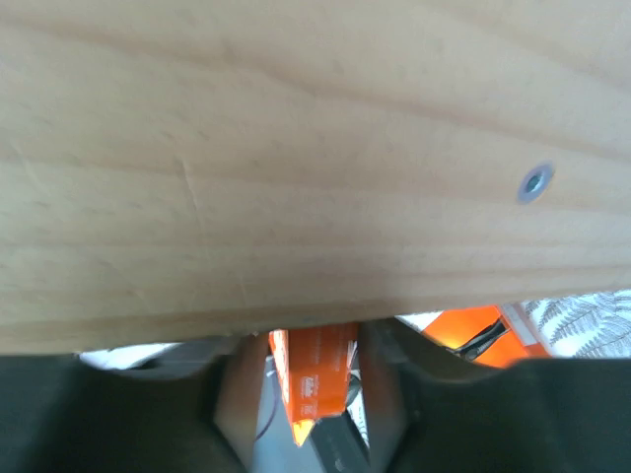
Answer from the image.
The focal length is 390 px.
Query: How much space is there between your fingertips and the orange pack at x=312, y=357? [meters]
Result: 0.027 metres
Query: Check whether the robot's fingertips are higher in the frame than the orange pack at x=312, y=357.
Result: yes
